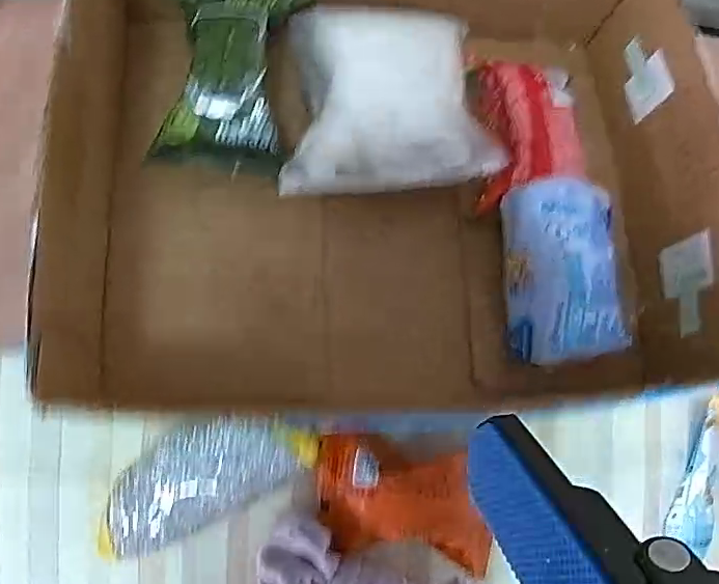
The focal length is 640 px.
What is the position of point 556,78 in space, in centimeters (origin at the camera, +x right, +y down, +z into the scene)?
(13.0, -12.9, 37.5)

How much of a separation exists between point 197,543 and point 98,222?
0.18m

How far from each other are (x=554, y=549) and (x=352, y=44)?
30.1 cm

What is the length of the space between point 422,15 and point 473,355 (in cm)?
20.1

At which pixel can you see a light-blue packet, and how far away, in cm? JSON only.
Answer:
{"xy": [564, 271], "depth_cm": 32.6}

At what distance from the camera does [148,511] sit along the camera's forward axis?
0.32 meters

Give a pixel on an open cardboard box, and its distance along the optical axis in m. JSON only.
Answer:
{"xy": [78, 149], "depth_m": 0.280}

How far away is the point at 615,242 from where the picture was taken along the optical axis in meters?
0.40

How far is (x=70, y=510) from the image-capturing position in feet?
1.01

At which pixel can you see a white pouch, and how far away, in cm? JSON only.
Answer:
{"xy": [384, 105], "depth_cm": 32.8}

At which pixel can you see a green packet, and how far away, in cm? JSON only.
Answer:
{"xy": [227, 68], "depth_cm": 31.8}

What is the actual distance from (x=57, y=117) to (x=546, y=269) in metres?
0.25

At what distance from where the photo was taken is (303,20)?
0.34m

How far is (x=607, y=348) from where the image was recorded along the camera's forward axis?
33.0 cm

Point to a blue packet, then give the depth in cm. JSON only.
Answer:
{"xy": [696, 487], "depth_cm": 37.8}

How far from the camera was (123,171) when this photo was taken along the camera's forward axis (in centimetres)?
34.1

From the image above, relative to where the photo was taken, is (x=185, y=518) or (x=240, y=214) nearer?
(x=185, y=518)

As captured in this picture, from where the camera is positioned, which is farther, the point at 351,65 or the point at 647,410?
the point at 647,410

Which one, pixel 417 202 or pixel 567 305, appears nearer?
pixel 567 305

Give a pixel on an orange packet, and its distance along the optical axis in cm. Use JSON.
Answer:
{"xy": [398, 504], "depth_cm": 31.8}

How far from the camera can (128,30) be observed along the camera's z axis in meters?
0.36

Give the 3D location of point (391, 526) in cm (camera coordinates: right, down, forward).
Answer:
(2.1, 12.1, 31.8)

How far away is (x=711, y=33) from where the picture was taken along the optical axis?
3.092ft
